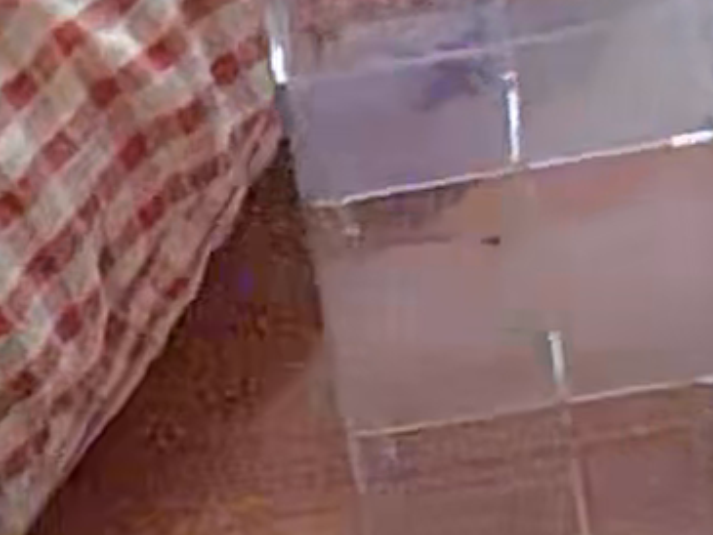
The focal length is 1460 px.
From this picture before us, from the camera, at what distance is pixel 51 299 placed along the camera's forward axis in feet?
1.54

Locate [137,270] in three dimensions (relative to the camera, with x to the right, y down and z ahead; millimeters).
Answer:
(-72, 1, 494)

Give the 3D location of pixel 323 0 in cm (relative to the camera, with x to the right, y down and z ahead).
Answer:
(-1.1, -8.9, 50.1)

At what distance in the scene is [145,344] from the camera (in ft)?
1.67

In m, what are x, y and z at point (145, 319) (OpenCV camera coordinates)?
(-0.071, 0.018, 0.503)

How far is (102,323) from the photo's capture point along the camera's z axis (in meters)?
0.48

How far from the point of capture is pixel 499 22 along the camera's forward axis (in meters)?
0.50

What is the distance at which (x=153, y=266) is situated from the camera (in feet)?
1.63

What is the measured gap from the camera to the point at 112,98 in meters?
0.47

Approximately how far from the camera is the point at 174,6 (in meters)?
0.47

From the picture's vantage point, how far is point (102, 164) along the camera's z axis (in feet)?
1.56

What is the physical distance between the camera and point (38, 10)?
46.1 cm
